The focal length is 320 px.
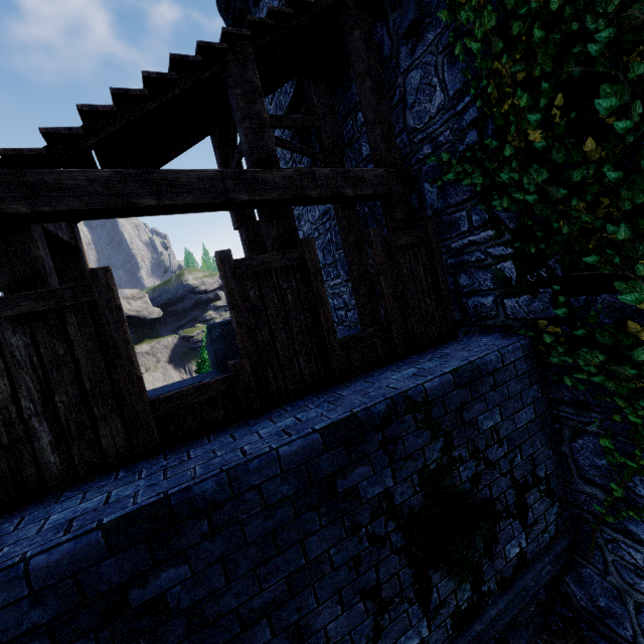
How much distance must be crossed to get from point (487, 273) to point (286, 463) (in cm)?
352

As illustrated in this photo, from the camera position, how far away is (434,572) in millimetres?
3045

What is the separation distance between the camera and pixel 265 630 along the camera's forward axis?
2.34m

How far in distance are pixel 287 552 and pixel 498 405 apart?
102 inches

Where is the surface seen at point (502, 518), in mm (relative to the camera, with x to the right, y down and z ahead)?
(1955, 2129, 3484)

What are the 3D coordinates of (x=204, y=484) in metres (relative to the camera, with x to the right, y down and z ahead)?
(-0.80, 1.12, 2.21)

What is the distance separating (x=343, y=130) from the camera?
655 cm

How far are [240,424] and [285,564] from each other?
1.22 metres

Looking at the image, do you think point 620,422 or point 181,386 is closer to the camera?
point 620,422

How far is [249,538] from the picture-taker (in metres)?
2.31

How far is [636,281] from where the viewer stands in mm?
2811

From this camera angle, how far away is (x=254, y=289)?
3367 mm

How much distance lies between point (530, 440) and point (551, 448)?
0.44 m

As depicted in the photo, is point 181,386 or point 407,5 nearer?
point 407,5

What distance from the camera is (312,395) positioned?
3.53m

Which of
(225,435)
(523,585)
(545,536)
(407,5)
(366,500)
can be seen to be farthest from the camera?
(407,5)

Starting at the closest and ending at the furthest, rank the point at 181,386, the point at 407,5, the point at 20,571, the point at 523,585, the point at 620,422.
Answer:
the point at 20,571, the point at 620,422, the point at 523,585, the point at 407,5, the point at 181,386

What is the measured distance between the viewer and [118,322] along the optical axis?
9.09 ft

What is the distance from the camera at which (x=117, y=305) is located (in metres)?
2.77

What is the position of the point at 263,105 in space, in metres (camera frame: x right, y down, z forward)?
(-0.74, -2.71, 4.03)

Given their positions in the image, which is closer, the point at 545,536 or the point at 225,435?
the point at 225,435

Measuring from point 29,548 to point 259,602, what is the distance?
150cm

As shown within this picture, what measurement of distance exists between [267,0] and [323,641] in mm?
12269
